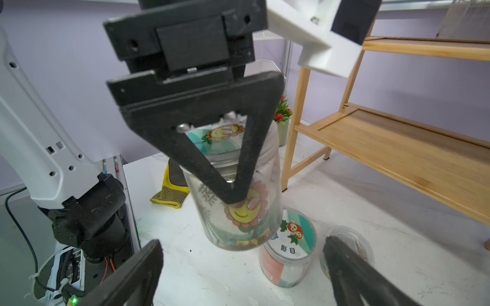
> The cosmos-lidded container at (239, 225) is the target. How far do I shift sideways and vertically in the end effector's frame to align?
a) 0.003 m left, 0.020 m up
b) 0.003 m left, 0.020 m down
b) 0.003 m left, 0.020 m down
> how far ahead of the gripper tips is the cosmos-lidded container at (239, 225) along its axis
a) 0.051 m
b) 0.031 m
b) 0.031 m
